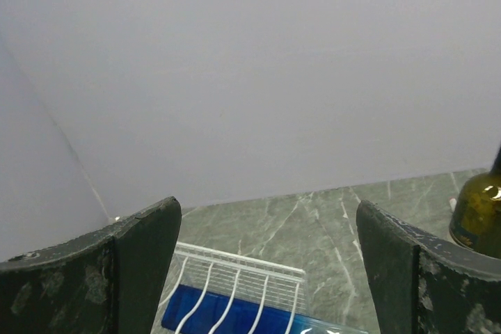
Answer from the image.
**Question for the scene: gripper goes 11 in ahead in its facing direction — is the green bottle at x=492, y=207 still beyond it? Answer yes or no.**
no

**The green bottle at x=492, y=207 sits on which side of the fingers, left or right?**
Right, judging by the image.

